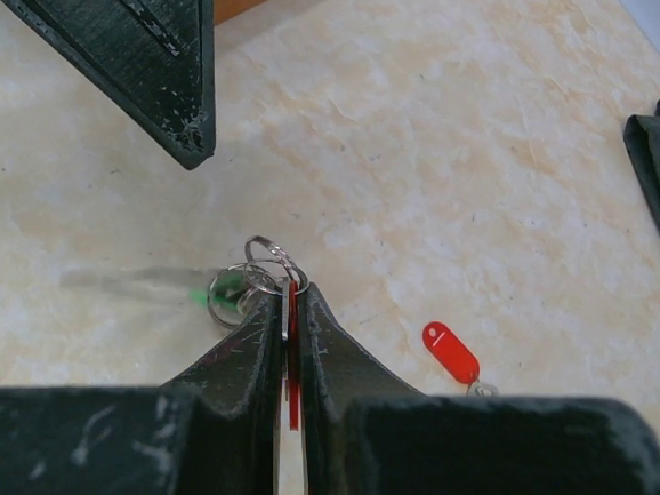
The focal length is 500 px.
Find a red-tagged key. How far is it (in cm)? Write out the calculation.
Position in the image: (442, 341)
Edge pixels: (426, 326), (476, 379)
Apparent size = sqrt((476 - 426)**2 + (379 - 326)**2) = 73 px
Physical size ~ 4.9 cm
Depth = focal length * physical size / apparent size = 500 * 4.9 / 73 = 33.6 cm
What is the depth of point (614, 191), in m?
0.44
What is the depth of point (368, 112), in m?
0.39
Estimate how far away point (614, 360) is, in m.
0.38
